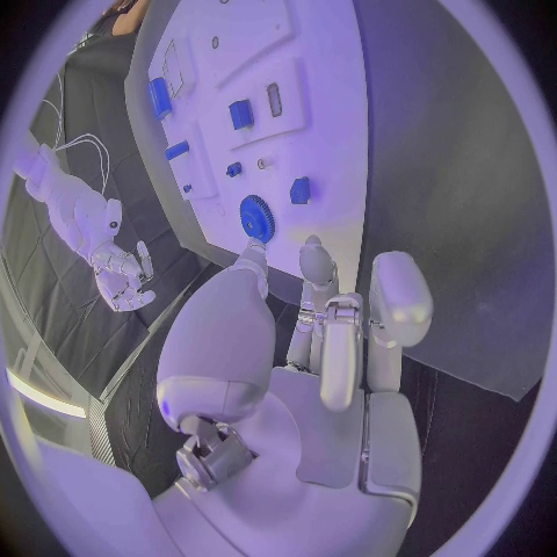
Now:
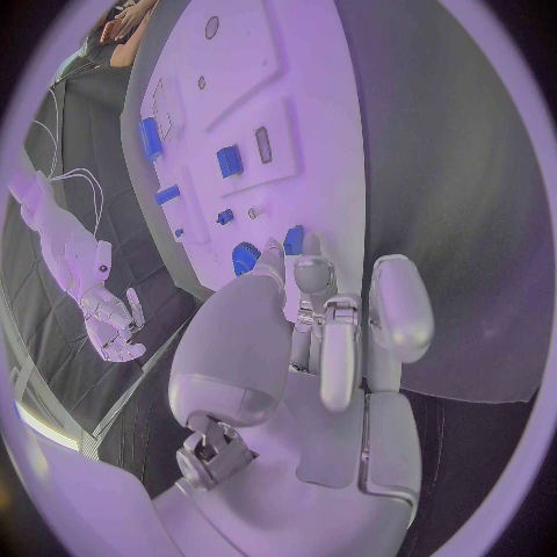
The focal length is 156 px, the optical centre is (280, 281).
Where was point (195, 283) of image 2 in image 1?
[202, 242]
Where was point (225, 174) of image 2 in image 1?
[236, 126]
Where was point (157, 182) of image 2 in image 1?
[165, 141]
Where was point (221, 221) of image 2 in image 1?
[230, 173]
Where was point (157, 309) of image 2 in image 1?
[162, 271]
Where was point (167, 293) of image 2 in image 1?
[173, 254]
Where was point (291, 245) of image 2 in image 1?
[298, 194]
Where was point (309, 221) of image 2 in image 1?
[315, 173]
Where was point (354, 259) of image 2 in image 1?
[356, 212]
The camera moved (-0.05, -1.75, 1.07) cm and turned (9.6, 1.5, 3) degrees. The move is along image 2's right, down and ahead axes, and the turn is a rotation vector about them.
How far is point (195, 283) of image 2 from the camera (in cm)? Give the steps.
In image 1: (202, 242)
Lens distortion: too large to triangulate
Depth ~ 46.1 cm
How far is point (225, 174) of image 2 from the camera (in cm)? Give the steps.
In image 1: (236, 126)
Lens distortion: too large to triangulate
Depth ~ 12.6 cm
